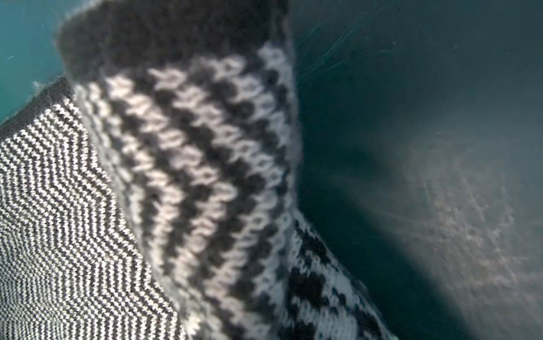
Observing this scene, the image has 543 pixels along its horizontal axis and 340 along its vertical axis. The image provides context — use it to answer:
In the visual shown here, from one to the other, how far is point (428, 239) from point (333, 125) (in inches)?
2.39

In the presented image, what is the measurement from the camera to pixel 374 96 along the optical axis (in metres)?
0.137

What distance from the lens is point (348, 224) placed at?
6.08 inches

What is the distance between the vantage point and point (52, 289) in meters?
0.220

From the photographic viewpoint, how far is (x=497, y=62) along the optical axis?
0.123m

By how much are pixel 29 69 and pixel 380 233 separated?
0.809ft

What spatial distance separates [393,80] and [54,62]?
20.5cm

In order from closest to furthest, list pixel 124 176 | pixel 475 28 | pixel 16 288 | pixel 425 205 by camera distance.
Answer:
pixel 124 176
pixel 475 28
pixel 425 205
pixel 16 288

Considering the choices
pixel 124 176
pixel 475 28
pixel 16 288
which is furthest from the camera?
pixel 16 288

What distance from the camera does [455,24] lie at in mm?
123

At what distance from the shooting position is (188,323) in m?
0.076

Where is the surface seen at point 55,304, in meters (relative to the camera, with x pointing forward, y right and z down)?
(0.222, -0.173, 0.100)

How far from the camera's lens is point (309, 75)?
0.143 metres

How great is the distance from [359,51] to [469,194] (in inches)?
2.69

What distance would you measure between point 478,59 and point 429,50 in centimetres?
1.6

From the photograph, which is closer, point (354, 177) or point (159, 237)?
point (159, 237)

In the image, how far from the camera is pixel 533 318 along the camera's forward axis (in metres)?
0.140

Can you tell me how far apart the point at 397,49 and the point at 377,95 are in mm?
17

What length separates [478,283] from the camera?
0.471 feet

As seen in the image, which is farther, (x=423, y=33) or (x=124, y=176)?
(x=423, y=33)

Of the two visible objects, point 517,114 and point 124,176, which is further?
point 517,114

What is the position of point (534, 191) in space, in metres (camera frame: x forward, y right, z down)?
(0.129, 0.093, 0.008)

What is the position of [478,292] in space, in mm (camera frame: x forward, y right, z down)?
(145, 85, 48)
